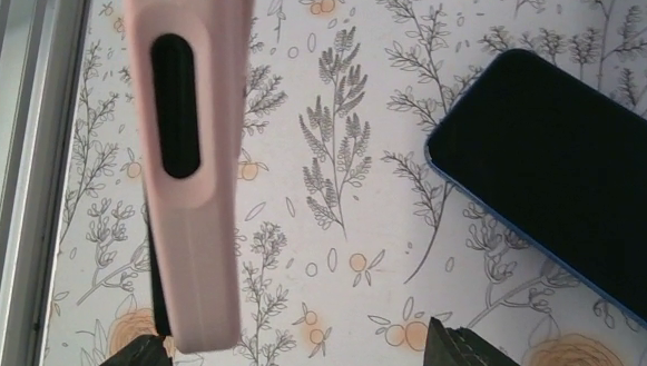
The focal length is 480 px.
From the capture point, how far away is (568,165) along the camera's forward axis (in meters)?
0.213

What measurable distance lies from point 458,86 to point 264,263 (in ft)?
0.425

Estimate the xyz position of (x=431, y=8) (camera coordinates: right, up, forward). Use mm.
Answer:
(55, 90, 250)

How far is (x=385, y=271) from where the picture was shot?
0.743ft

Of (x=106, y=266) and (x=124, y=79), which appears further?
(x=124, y=79)

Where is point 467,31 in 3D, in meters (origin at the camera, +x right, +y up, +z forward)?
(0.071, 0.076, 0.243)

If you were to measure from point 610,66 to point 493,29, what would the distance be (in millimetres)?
55

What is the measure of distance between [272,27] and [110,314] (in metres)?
0.181

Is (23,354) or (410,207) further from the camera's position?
(23,354)

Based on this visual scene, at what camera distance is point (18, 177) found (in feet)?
0.913

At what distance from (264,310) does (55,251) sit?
0.432 feet

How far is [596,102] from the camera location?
21.6cm

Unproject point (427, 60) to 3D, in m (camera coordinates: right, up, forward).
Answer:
(0.052, 0.061, 0.244)

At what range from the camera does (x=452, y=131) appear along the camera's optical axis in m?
0.226

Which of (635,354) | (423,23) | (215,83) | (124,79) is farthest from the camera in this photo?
(124,79)

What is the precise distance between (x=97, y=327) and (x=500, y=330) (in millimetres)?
204

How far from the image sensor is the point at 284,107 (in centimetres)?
25.5

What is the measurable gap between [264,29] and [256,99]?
4.2 centimetres

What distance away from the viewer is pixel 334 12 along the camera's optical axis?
261 mm

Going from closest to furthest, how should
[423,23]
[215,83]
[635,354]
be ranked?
1. [215,83]
2. [635,354]
3. [423,23]

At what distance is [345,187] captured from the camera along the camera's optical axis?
0.783ft

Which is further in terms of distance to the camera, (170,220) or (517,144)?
(517,144)

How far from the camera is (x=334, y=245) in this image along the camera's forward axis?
23.4 centimetres
